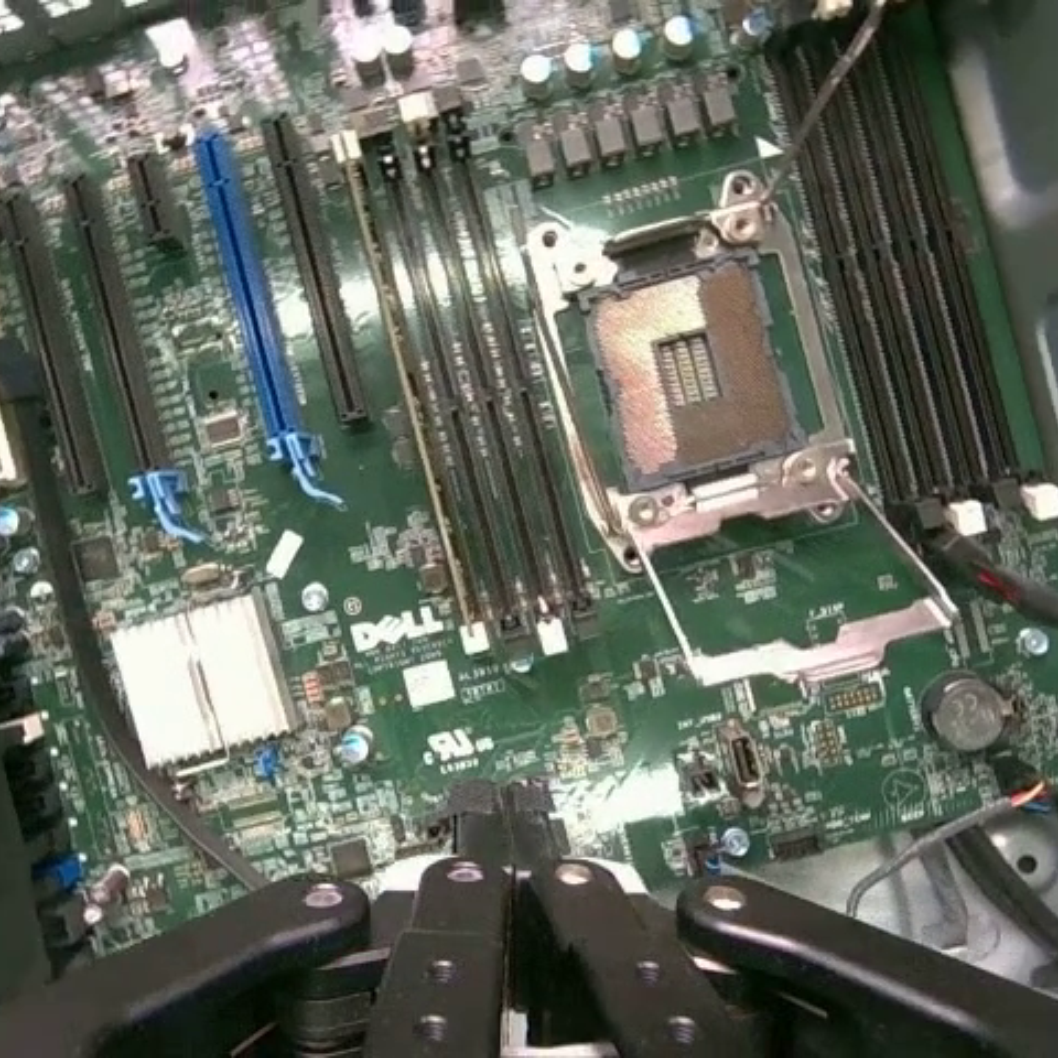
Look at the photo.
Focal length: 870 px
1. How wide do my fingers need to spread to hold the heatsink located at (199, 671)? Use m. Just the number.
0.045
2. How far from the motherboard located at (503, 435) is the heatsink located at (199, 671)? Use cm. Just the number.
11.0
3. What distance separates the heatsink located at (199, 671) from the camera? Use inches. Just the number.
9.8
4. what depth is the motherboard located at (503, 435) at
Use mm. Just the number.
247
